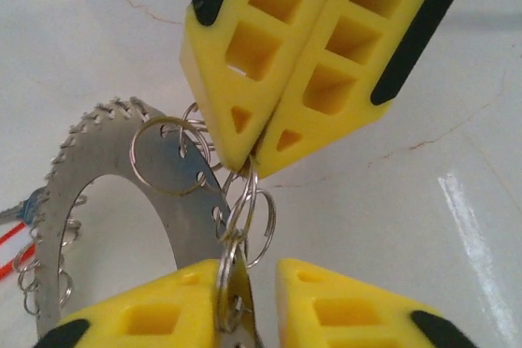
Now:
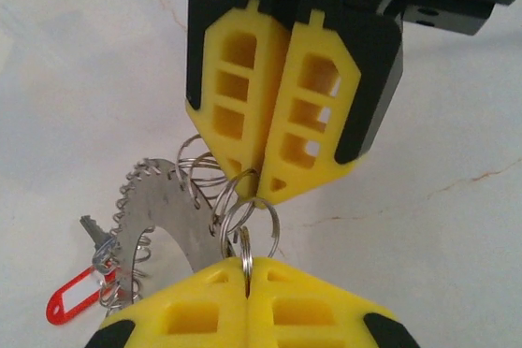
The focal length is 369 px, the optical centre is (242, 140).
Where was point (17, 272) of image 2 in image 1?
out of view
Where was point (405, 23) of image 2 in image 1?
out of view
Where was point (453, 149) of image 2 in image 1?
[392, 119]
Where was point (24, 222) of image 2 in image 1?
out of view
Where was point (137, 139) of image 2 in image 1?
[62, 107]
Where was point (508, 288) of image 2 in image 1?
[441, 248]
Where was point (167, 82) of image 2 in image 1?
[100, 47]
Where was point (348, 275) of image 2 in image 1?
[290, 243]
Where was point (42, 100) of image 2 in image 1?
out of view
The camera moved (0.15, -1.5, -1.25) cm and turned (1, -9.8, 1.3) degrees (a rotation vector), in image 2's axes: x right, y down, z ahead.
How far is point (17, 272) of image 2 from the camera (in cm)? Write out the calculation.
Match in image 1: out of view, so can't triangulate
Estimated depth ≈ 24.9 cm
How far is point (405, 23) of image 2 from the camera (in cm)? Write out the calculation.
Match in image 1: out of view, so can't triangulate
Estimated depth ≈ 25.0 cm
